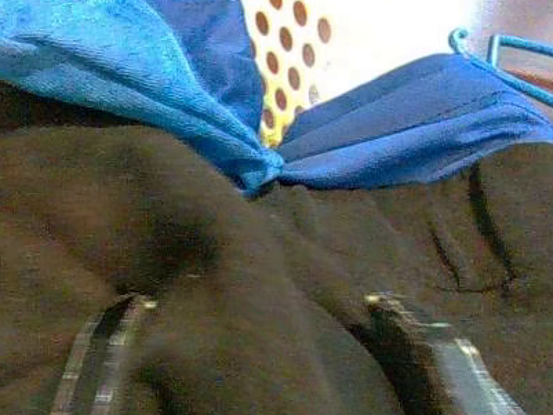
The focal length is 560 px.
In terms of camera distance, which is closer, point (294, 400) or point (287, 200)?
point (294, 400)

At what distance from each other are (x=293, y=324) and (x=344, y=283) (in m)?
0.04

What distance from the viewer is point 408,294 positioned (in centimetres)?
13.0

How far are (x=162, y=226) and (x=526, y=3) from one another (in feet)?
1.37

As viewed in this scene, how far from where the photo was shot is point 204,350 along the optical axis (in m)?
0.08

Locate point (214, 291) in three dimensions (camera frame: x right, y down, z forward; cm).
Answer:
(-1.1, 1.4, 9.5)

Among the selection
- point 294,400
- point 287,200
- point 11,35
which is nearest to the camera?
point 294,400

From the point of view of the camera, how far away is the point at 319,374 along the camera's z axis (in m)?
0.08

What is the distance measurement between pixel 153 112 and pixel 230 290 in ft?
0.14

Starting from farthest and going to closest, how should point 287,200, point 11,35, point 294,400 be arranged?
point 287,200, point 11,35, point 294,400

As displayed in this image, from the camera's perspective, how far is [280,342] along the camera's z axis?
0.08 m

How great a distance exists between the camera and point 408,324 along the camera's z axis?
95mm

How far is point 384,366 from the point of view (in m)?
0.10

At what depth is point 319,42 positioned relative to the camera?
188mm

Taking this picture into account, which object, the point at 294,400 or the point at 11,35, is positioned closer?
the point at 294,400

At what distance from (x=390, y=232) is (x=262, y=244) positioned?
0.05 meters

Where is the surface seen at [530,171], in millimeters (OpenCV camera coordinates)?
(62, -9, 146)

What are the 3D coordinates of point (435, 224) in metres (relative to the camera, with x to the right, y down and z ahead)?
(0.040, 0.004, 0.147)

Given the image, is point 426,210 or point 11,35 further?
point 426,210

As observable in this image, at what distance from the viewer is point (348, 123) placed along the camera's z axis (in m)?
0.17

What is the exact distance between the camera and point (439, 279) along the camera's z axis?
0.14 m

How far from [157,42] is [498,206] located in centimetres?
8.9

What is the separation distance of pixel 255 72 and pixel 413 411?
0.11 m
